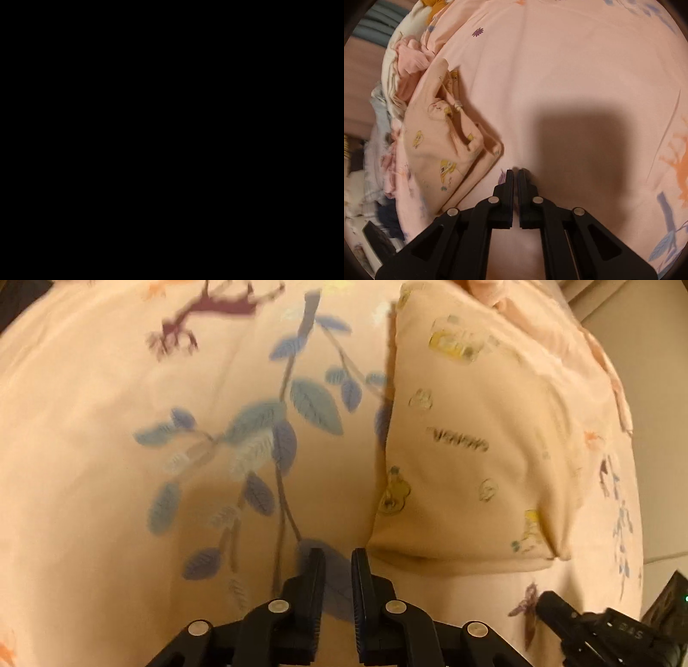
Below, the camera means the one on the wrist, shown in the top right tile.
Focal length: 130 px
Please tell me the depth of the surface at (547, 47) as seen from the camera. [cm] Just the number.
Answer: 12.9
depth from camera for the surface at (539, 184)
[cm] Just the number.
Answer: 11.6
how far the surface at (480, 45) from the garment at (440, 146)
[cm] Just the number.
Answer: 19.3
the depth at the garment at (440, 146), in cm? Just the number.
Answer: 14.1
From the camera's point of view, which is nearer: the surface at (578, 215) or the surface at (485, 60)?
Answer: surface at (578, 215)
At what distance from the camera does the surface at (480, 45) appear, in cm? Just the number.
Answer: 19.2
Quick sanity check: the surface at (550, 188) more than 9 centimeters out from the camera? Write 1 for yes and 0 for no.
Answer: 1
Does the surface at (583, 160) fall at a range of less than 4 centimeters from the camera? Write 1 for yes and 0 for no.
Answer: 0
